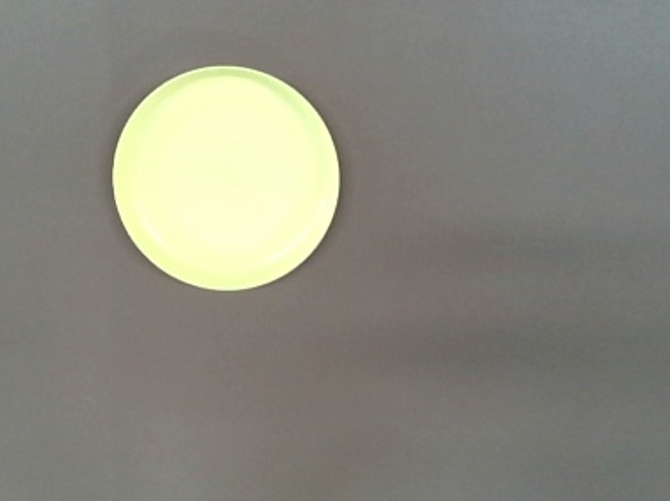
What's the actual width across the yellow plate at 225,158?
0.184 meters.
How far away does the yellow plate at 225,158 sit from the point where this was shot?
0.561 meters.
